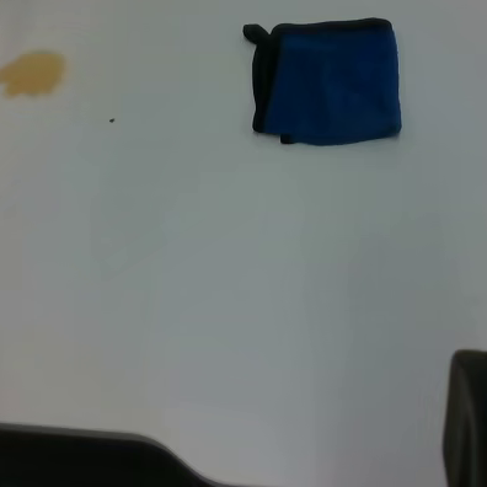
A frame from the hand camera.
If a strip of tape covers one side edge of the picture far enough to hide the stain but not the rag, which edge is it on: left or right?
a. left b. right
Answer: a.
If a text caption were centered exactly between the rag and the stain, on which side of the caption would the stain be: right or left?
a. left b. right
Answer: a.
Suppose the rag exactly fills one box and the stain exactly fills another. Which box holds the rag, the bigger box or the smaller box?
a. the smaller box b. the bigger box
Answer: b.
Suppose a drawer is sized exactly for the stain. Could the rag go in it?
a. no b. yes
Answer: a.
